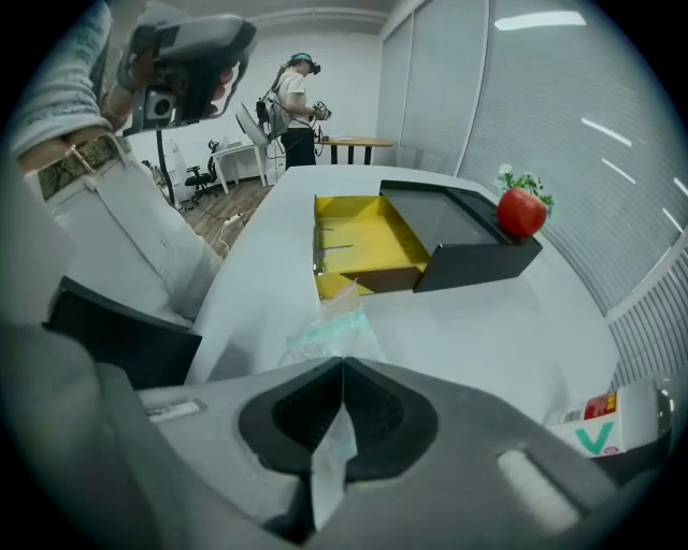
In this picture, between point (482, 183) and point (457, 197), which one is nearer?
point (457, 197)

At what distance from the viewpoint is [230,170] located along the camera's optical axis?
2329mm

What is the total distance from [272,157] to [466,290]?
3.468m

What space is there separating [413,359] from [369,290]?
0.306 feet

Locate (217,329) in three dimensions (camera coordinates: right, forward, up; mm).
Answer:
(-159, 165, -66)

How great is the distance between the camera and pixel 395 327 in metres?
0.177

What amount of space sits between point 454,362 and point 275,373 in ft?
0.589

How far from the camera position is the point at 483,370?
138 millimetres

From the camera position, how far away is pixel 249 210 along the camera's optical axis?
5.968 feet

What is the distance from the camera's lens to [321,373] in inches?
3.26

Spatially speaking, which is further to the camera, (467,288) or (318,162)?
(318,162)

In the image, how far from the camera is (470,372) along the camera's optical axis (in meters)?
0.139

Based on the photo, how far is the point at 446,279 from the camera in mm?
194

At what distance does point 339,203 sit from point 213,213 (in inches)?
99.10

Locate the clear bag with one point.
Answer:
(329, 332)

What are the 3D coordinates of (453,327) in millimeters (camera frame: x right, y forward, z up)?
(134, 176, -64)

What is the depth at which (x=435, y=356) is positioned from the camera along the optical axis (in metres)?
0.154

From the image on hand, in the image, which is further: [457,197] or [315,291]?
[457,197]
